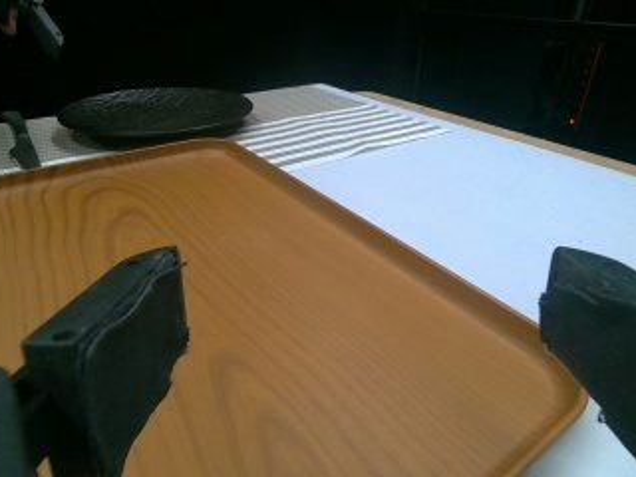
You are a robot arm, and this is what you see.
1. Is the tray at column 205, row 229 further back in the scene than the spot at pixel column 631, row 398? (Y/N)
Y
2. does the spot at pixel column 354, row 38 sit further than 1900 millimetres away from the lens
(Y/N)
N
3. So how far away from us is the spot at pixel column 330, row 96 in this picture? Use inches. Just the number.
25.3
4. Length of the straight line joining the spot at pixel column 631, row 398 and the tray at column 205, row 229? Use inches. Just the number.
10.0
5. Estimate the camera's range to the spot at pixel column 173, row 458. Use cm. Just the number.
15.1
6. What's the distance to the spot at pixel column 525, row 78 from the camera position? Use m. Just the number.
1.234
